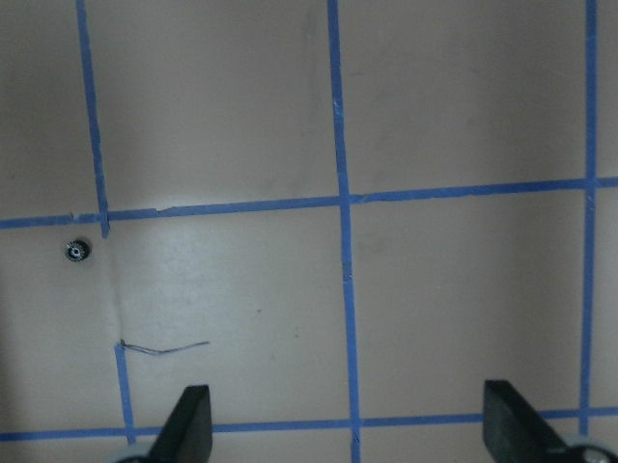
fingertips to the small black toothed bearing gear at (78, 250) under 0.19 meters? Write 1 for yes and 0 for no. 0
